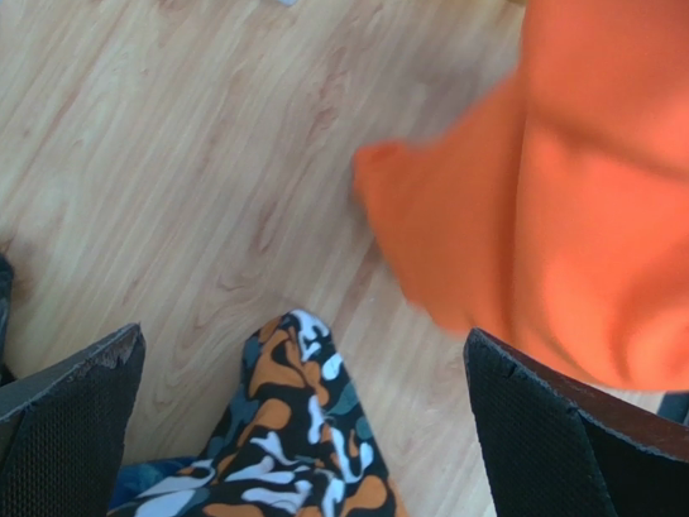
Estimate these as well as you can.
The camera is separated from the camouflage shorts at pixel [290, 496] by 24 cm.
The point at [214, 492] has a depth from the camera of 23 cm.
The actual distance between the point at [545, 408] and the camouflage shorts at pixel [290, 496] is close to 17 cm.
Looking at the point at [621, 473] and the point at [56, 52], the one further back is the point at [56, 52].
